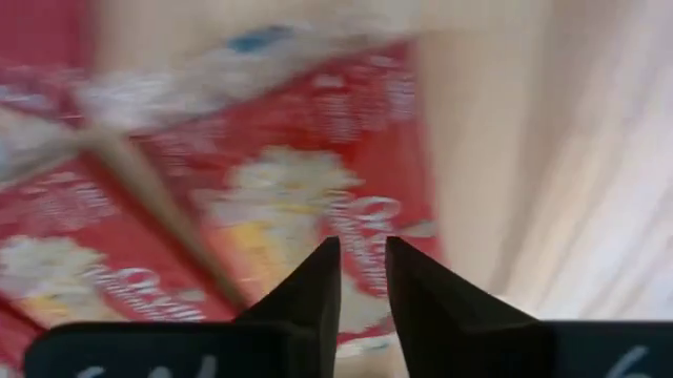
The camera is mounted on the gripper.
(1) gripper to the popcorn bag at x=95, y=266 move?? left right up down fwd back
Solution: left by 12.1cm, down by 3.2cm, forward by 3.8cm
